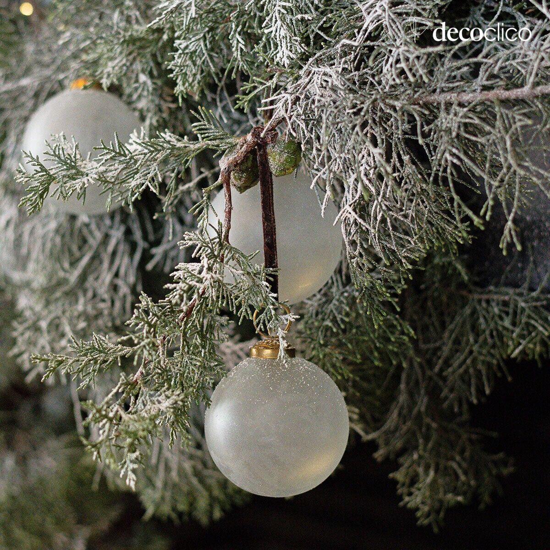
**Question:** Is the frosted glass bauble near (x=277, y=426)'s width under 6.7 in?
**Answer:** yes

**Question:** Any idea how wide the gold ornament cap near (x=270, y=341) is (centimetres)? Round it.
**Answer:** Maybe 3 cm.

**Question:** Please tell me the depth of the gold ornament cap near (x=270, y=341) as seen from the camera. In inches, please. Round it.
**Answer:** The camera is 19 in from the gold ornament cap near (x=270, y=341).

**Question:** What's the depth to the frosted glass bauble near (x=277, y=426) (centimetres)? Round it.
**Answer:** It's 47 cm away.

